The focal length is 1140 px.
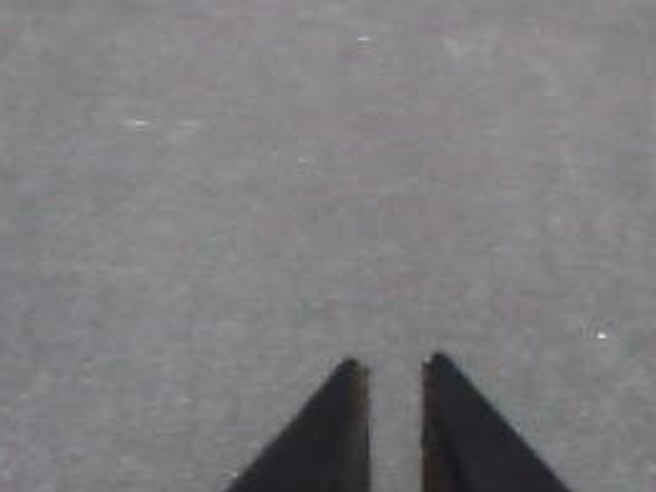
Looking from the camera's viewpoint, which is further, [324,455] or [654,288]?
[654,288]

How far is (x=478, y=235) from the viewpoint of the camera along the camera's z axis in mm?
340

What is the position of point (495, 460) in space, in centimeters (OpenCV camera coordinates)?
(1.4, 1.8, 9.9)

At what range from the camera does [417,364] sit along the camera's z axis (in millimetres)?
298

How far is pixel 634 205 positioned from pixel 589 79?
77mm

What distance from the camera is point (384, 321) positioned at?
31.0cm

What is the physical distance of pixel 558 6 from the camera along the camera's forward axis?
0.463 meters

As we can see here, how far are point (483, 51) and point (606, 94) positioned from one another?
5.0cm

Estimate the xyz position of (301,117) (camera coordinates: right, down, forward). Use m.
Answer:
(-0.009, -0.043, 0.384)

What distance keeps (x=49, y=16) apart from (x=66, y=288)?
0.151 metres

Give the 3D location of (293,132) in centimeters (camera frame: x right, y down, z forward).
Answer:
(-1.1, -3.7, 37.7)

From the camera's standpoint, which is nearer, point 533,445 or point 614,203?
point 533,445

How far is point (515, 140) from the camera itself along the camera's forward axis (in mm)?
382

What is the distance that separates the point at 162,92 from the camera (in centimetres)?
38.9

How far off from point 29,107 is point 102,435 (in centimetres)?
14.2

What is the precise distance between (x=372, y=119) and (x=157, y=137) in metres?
0.072

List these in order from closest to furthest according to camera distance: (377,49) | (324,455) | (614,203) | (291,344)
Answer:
(324,455) < (291,344) < (614,203) < (377,49)

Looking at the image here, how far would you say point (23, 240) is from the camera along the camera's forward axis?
326mm

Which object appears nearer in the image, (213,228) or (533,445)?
(533,445)

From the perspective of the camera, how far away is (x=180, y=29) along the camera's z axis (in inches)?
16.68

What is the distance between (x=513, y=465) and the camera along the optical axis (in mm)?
98

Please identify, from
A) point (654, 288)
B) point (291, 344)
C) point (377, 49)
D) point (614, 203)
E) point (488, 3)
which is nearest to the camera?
point (291, 344)

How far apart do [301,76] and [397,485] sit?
0.180 meters
